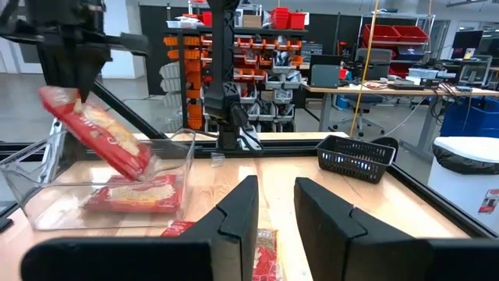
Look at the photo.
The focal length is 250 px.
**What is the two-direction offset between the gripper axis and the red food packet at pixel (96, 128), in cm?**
23.3 cm left; 5.1 cm down

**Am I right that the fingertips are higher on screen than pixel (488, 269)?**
Yes

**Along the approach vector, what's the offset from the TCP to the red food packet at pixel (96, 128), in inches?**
Approximately 9.6 in

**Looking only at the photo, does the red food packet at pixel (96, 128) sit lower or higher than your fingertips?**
Higher

